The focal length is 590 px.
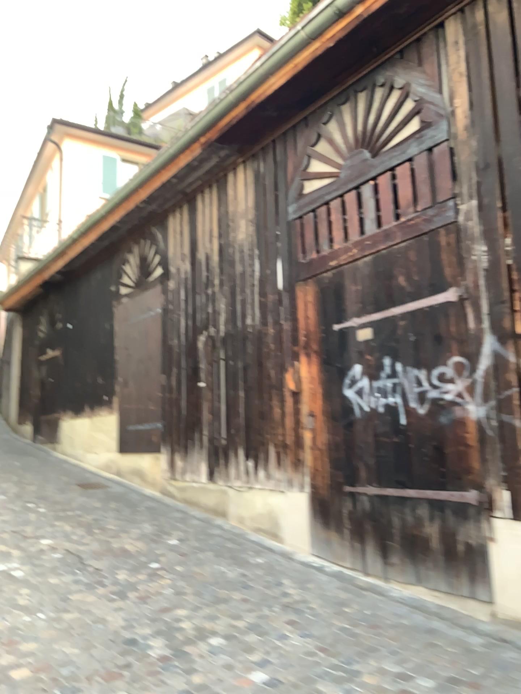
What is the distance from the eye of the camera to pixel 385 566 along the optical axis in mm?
4523

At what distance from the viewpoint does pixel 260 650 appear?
3371 millimetres

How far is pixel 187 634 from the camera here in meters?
3.56

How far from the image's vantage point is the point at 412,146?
450cm

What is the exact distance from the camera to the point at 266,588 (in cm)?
440

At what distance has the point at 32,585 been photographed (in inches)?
171

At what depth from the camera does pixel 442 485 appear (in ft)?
13.5

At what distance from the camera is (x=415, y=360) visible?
172 inches

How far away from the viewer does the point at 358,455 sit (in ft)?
15.8

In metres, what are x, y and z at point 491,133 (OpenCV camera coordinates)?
(1.54, -1.43, 3.93)

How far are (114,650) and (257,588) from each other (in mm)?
1343

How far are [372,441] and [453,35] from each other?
10.2 feet

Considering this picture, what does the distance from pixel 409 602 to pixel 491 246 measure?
254 cm

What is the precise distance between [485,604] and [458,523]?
20.5 inches

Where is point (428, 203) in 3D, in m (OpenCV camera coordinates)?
(1.24, -1.05, 4.34)

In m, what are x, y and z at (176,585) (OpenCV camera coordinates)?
(-0.64, 1.81, 4.41)

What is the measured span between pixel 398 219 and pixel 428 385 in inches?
52.2

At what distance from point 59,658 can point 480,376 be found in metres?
3.06
